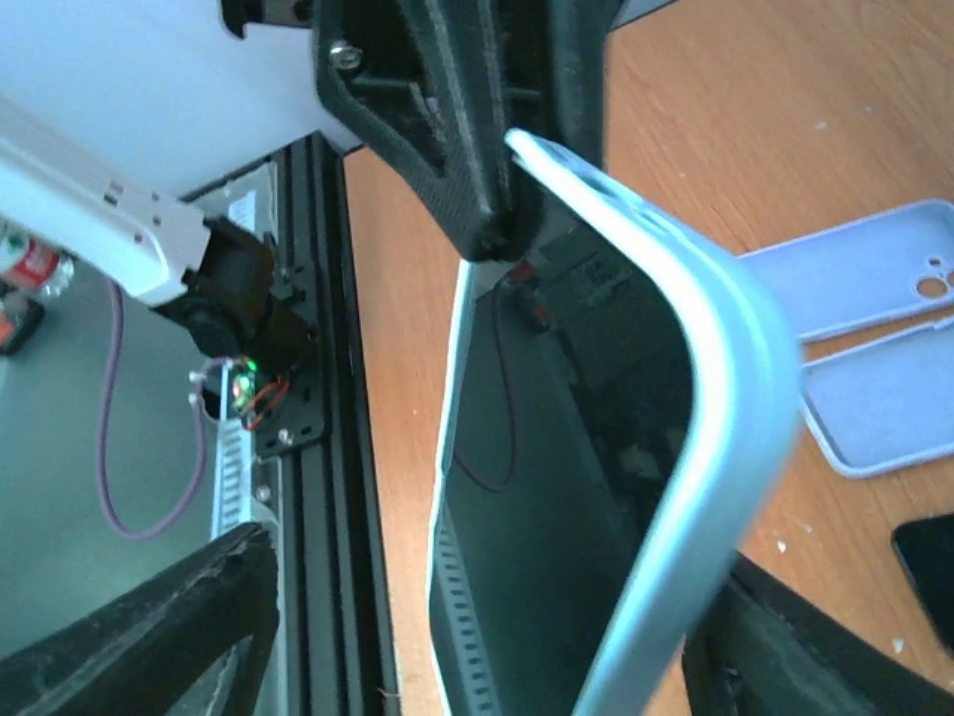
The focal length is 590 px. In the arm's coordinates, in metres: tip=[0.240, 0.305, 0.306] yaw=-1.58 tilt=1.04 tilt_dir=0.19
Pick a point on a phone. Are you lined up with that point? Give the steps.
Phone: at (921, 543)
Going straight down, the gripper lands at: (656, 651)
Error right in the image ≈ 0.147 m
Error up in the image ≈ 0.049 m
Image right, in the arm's axes = (cos(yaw), sin(yaw)) = (cos(-1.58), sin(-1.58)) = (-0.009, -1.000)
Image up, in the arm's axes = (-sin(yaw), cos(yaw)) = (1.000, -0.009)
Move = error right × image right + error up × image up = 0.147 × (-0.009, -1.000) + 0.049 × (1.000, -0.009) = (0.048, -0.147) m
New position = tip + move = (0.240, 0.305) + (0.048, -0.147) = (0.288, 0.158) m
Length of the move = √(0.048² + (-0.147)²) = 0.155 m
Lined up (within 0.02 m)? 0.155 ≥ 0.02, so no
